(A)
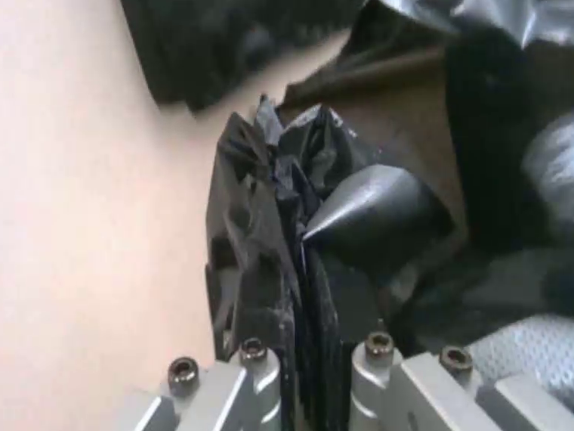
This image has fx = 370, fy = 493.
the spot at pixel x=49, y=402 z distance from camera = 51.6 cm
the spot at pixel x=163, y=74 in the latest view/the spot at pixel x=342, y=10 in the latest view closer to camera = The spot at pixel x=163, y=74 in the latest view
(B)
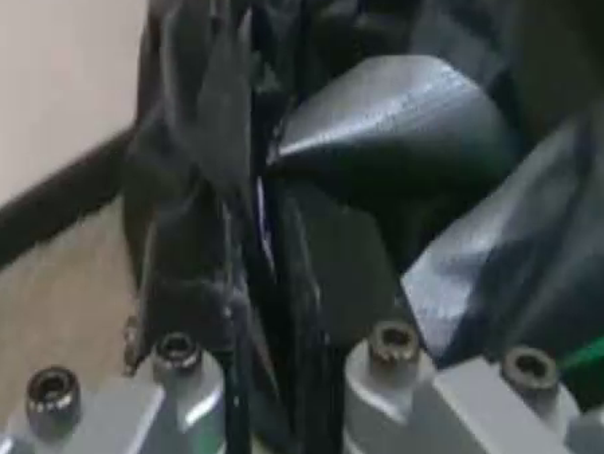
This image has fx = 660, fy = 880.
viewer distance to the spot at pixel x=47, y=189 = 62.0 cm
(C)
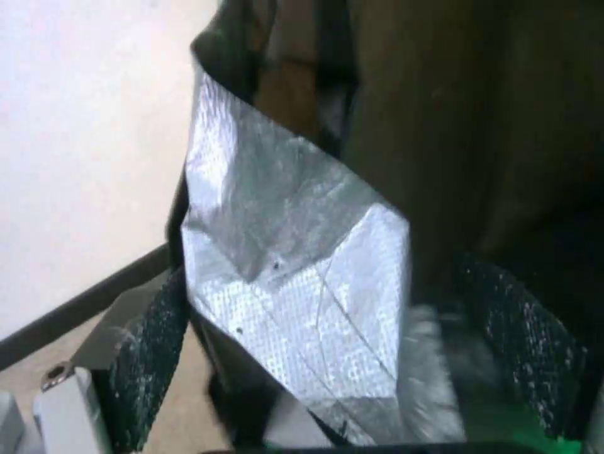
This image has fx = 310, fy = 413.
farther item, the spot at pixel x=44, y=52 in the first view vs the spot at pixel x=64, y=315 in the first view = The spot at pixel x=64, y=315 in the first view
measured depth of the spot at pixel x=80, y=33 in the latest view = 39.5 cm
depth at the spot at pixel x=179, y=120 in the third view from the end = 44.9 cm
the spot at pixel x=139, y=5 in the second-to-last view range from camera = 56.4 cm
